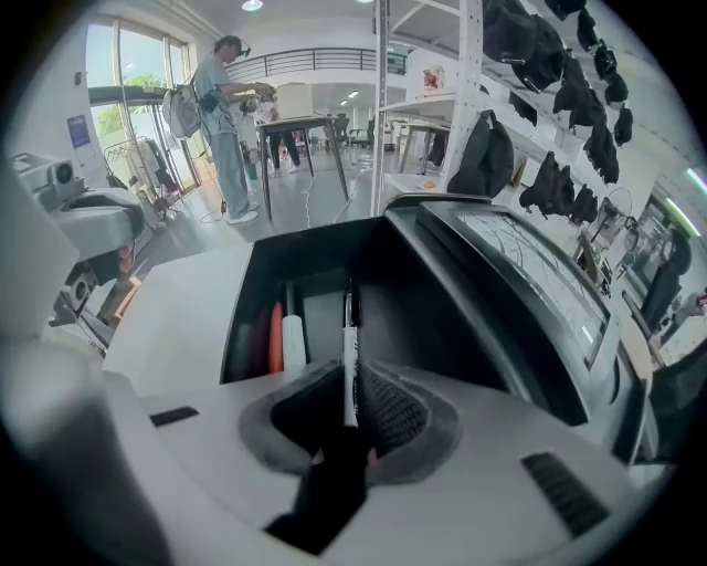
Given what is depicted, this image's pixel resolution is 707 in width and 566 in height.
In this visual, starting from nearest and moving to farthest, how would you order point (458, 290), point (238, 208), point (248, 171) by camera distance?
point (458, 290) < point (238, 208) < point (248, 171)

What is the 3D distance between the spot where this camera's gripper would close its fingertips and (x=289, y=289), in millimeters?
82

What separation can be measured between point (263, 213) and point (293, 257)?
160.2 cm

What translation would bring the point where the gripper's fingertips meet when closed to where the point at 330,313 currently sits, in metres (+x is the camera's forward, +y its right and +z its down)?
(0.039, -0.013, -0.024)

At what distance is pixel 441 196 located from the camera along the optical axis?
13.8cm

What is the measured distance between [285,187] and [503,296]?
2.372 meters

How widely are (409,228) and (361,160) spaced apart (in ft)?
11.625

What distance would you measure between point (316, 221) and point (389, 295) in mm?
1272

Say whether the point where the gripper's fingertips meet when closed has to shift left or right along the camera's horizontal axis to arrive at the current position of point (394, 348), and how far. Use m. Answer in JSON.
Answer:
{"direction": "right", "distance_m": 0.040}

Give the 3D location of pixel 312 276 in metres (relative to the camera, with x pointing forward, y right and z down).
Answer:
(0.169, -0.042, -0.003)

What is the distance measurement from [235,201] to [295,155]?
1.789 m

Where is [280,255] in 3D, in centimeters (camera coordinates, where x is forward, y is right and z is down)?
(14.6, -6.7, -2.2)

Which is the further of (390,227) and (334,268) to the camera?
(334,268)

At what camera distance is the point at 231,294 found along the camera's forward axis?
16.5 centimetres

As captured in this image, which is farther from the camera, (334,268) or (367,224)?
(334,268)

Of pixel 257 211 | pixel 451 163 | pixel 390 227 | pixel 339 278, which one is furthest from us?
pixel 257 211

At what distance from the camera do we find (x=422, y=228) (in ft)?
0.381

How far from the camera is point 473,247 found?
0.078 metres

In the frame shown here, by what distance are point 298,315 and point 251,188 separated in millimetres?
2705

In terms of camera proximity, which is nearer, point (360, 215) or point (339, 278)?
point (339, 278)

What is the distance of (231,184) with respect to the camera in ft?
3.650

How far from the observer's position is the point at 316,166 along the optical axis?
2.620 metres

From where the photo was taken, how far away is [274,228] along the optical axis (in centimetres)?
123.2

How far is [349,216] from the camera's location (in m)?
1.342

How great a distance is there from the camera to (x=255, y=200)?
1.655m

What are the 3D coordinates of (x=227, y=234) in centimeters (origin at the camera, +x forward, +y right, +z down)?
(120.8, -108.1, -39.0)

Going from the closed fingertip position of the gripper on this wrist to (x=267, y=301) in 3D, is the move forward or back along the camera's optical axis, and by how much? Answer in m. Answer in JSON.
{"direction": "forward", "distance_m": 0.029}
